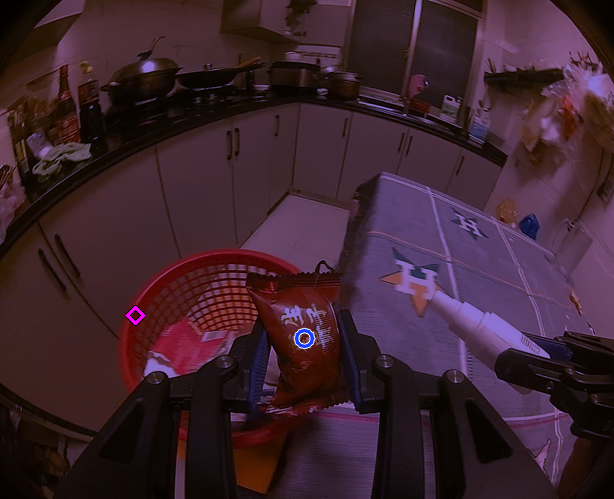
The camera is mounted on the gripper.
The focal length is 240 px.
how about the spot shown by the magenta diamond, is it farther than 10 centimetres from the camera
yes
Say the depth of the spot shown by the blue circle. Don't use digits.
ten centimetres
